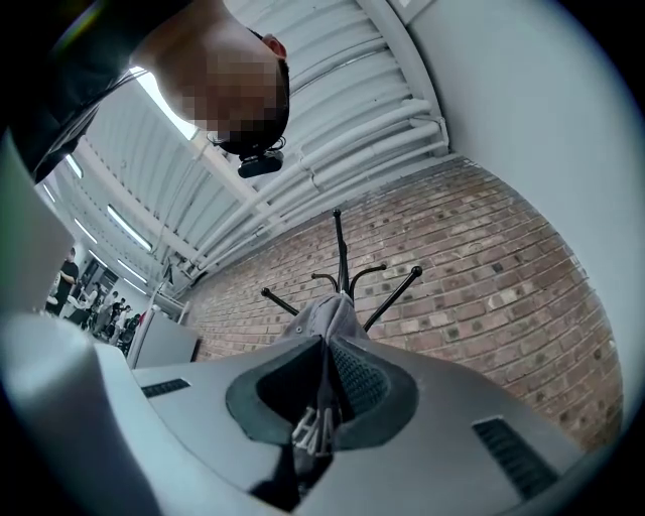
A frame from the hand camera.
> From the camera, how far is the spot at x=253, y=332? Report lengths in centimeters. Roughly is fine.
87 cm
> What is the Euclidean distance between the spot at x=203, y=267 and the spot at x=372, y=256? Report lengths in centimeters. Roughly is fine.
251 cm
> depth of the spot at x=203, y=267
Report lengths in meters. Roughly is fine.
2.02 m
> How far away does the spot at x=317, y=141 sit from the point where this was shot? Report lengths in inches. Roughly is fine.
46 in
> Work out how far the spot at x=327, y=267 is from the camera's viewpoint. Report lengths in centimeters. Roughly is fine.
87 cm
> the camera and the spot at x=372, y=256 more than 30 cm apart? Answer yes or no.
Yes
